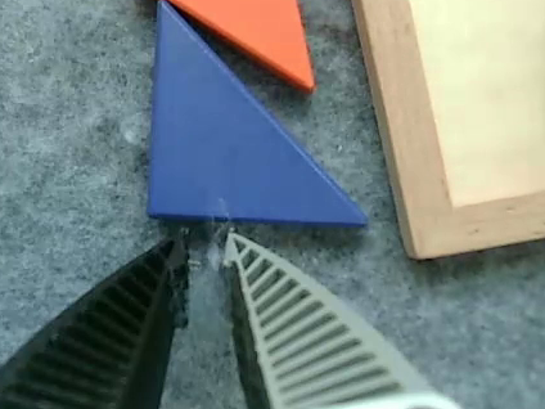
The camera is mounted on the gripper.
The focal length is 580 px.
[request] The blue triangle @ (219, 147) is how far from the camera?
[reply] roughly 4.8 in
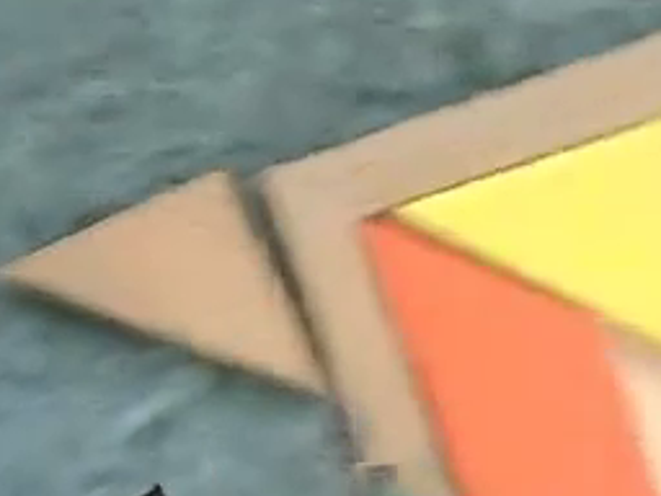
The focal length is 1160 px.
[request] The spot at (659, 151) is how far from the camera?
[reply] roughly 6.2 in
